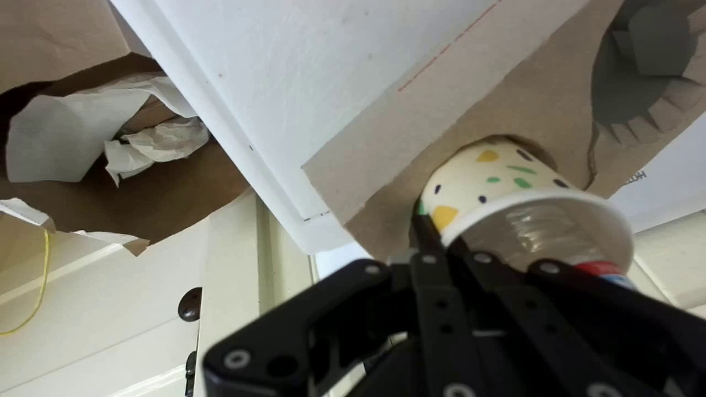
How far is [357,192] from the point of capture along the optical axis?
18.4cm

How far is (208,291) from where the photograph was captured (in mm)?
546

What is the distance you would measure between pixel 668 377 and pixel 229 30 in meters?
0.252

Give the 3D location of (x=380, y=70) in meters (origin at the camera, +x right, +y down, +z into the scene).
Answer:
(0.017, -0.089, 0.279)

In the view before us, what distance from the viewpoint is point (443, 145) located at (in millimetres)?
173

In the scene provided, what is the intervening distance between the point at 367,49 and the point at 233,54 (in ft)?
0.281

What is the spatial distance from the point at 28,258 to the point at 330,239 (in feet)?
3.338

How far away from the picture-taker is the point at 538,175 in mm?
154

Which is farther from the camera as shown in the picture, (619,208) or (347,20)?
(619,208)

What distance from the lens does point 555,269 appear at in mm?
118

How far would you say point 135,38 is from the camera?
0.349 m

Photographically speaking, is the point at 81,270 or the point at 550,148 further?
the point at 81,270

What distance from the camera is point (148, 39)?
0.775 feet

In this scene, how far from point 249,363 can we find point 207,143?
57.4cm

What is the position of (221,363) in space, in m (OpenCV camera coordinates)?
(-0.028, 0.034, 0.083)

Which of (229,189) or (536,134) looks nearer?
(536,134)

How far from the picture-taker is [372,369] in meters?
0.086

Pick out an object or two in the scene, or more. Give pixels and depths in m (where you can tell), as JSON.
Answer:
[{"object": "clear bottle", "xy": [557, 231]}, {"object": "brown box", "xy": [386, 149], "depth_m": 0.184}]
